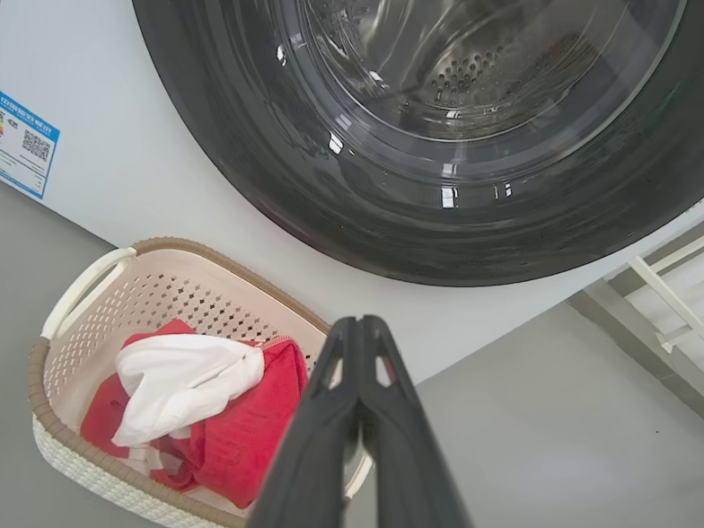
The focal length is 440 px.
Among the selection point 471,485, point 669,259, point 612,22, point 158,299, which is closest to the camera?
point 612,22

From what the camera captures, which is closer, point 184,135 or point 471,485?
point 184,135

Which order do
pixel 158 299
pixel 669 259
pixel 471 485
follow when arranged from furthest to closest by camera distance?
pixel 669 259
pixel 471 485
pixel 158 299

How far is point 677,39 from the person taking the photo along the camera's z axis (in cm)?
31.6

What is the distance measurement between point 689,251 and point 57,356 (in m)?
1.71

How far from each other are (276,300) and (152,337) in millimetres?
140

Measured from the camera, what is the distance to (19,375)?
41.8cm

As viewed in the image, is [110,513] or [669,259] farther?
[669,259]

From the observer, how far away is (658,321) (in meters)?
1.58

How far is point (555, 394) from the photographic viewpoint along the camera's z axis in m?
1.11

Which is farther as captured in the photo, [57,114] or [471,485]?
[471,485]

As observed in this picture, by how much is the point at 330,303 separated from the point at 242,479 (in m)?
0.23

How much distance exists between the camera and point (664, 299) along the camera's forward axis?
4.922ft

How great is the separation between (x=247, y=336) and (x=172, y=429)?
169 millimetres

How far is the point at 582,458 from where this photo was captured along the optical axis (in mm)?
1041

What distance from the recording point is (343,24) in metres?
0.38

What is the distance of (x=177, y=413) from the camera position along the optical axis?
382 millimetres

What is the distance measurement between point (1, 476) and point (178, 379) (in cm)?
16.9

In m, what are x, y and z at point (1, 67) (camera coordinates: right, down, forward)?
(-0.321, -0.180, 0.409)

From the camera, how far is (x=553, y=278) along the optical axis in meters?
0.45

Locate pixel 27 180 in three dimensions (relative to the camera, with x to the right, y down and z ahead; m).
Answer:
(-0.355, -0.092, 0.489)

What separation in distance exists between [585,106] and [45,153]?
530mm

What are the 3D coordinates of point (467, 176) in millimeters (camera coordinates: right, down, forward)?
(115, -87, 430)
